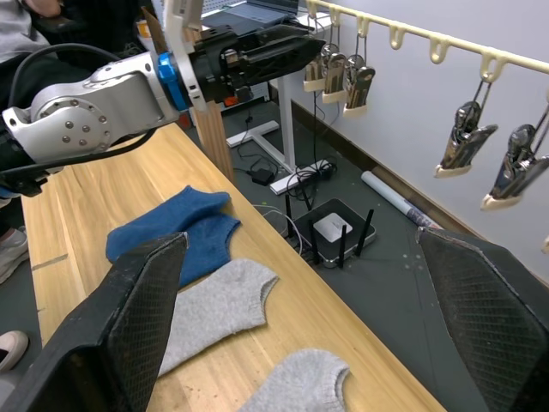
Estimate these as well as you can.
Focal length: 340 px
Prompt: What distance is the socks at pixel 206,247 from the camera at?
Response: 434 mm

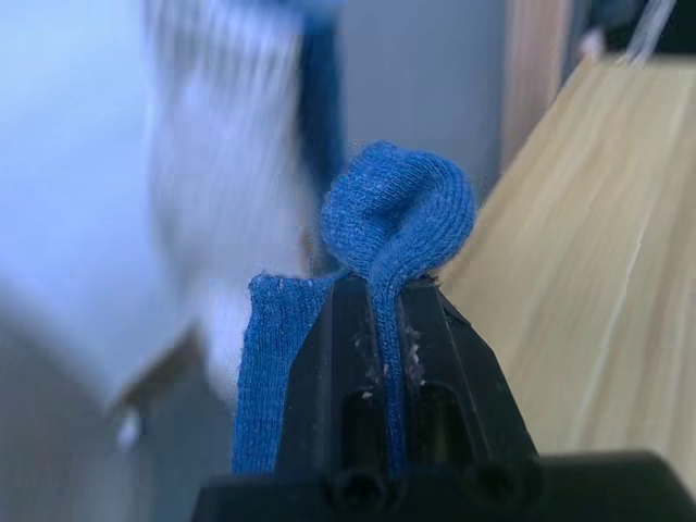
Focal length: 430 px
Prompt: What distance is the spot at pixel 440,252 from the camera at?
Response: 89 mm

